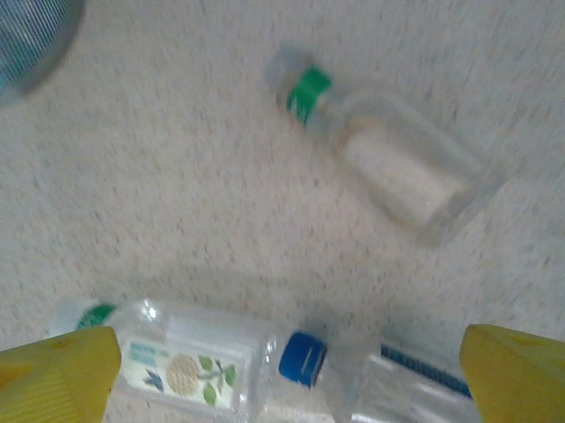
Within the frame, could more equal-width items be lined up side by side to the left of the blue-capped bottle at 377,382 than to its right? yes
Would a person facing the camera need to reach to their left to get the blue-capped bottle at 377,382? yes
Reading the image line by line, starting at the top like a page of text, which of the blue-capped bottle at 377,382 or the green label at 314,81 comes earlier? the green label
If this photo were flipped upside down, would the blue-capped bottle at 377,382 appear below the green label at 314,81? no
